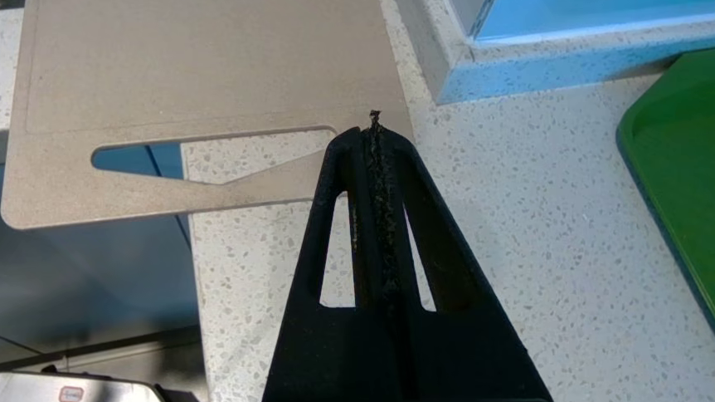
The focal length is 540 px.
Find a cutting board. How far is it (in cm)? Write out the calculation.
Location: (203, 30)
Edges: (21, 45), (389, 45)
Apparent span = 389 - 21 = 368 px
Real span ~ 23.4 cm
Distance = focal length * real span / apparent span = 540 * 23.4 / 368 = 34.3 cm
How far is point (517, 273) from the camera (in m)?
0.287
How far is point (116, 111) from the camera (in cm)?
31.4
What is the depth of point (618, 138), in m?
0.333
